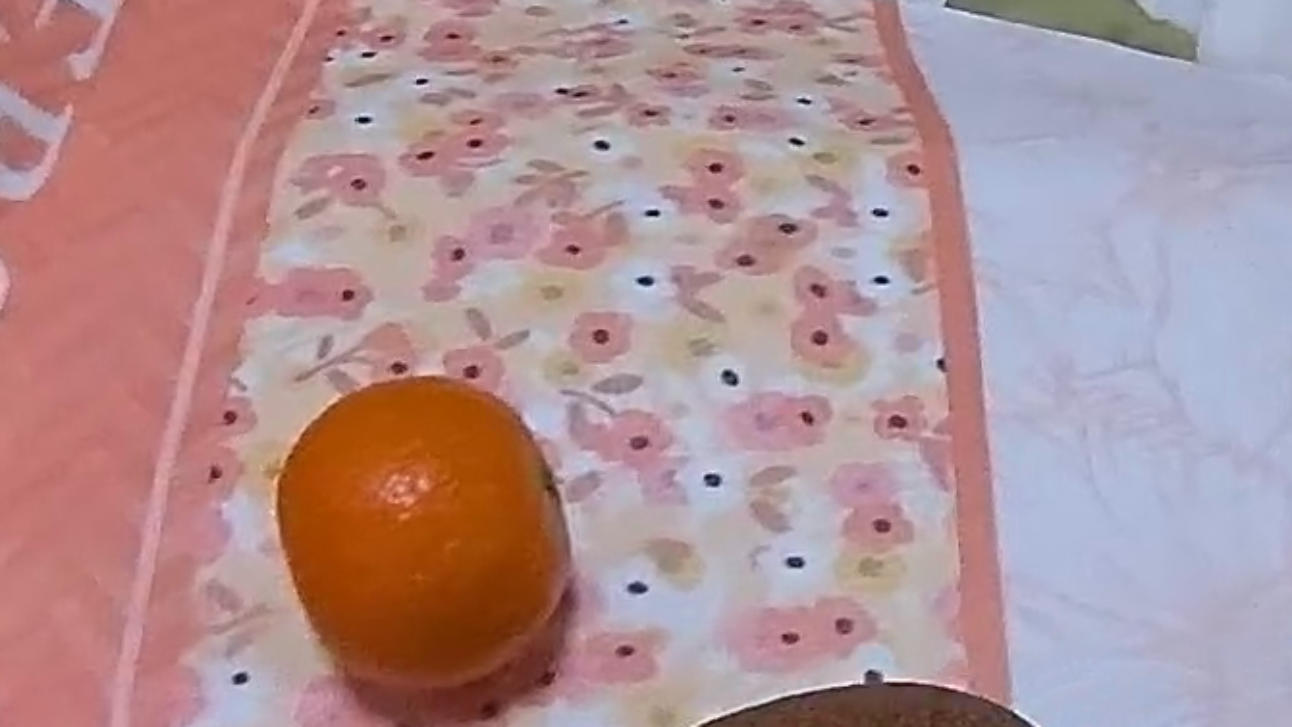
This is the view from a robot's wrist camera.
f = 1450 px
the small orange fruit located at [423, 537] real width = 3.2 centimeters
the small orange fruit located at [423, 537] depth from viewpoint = 15.6 centimeters
